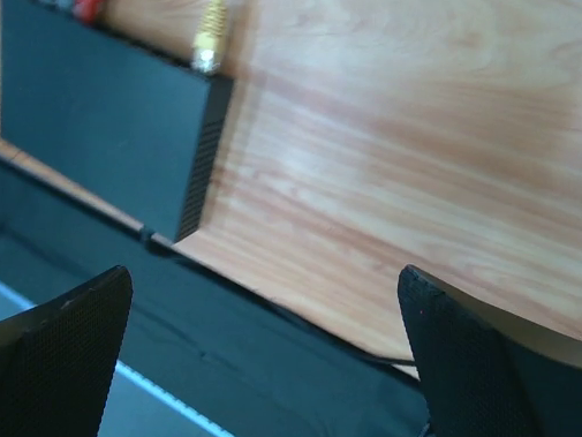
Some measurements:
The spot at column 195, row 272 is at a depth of 29.5 cm.
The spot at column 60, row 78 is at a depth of 25.4 cm.
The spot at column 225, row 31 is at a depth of 22.5 cm.
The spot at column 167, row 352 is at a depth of 32.9 cm.
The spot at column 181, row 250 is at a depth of 29.5 cm.
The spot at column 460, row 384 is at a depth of 10.4 cm.
